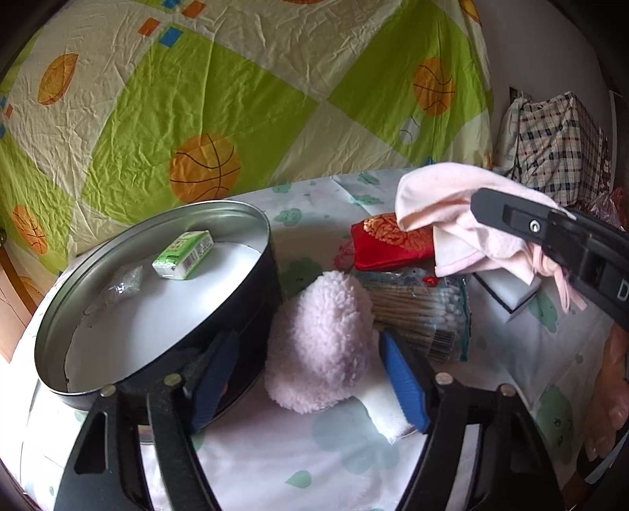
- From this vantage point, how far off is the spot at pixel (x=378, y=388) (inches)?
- 4.4 inches.
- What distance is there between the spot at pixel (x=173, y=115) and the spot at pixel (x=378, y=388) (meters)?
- 0.483 meters.
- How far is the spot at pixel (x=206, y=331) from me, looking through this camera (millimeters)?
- 106 millimeters.
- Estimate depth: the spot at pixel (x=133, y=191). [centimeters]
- 37.7 centimeters.
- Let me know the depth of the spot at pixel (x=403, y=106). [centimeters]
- 41.7 centimeters.
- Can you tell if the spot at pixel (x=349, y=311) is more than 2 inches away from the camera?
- Yep.
